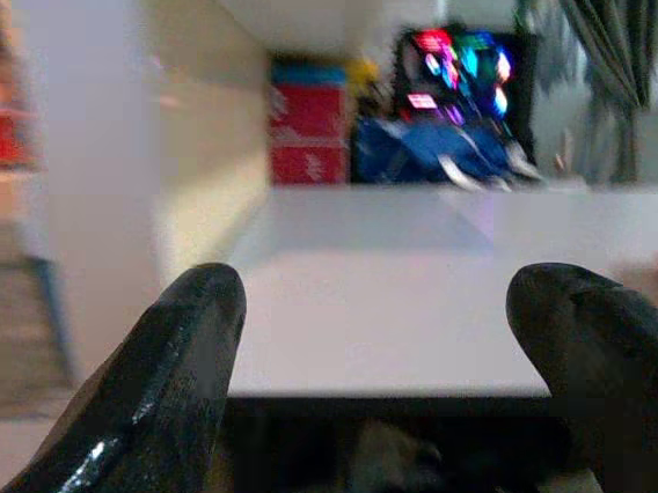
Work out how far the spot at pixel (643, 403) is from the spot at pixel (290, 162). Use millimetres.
around 924 millimetres
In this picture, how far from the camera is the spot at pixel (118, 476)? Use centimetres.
around 5.5 centimetres
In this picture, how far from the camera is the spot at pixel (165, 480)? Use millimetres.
around 64 millimetres
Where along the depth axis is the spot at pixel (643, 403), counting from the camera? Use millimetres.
around 63 millimetres
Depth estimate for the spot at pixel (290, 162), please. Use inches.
around 37.7 inches
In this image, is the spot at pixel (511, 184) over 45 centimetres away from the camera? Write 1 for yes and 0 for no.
1
